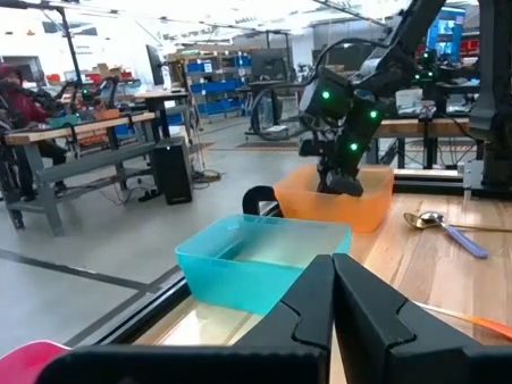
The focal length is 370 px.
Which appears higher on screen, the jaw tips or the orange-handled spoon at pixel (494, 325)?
the jaw tips
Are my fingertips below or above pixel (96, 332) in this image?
above
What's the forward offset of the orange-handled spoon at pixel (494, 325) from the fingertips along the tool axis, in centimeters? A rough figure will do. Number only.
19
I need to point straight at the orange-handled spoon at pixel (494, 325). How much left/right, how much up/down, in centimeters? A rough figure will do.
17 right; 17 down
